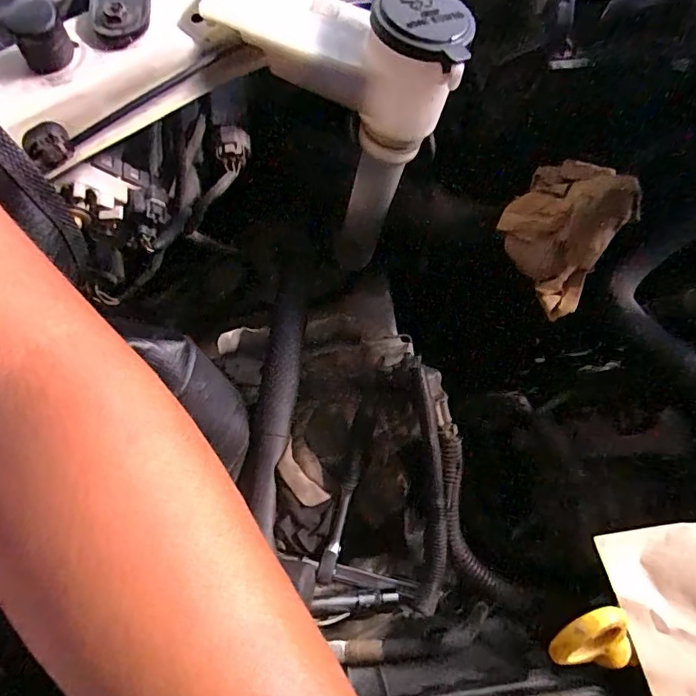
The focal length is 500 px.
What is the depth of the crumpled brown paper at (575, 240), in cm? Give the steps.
Endpoints: (638, 179), (544, 313)
Real size ≈ 11.1 cm
Apparent size = √((638 - 544)² + (313 - 179)²) = 164 px
Depth = focal length · real size / apparent size = 500 · 11.1 / 164 = 33.8 cm
